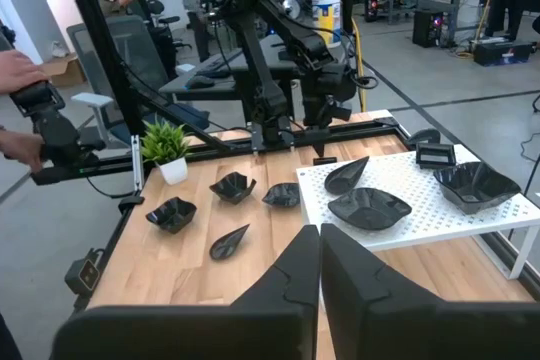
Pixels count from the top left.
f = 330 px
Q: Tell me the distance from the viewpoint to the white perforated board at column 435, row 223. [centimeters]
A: About 44.6 centimeters.
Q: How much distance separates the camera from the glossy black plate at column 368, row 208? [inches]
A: It's 17.5 inches away.
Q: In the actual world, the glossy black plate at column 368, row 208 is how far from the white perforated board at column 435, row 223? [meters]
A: Straight line: 0.096 meters.
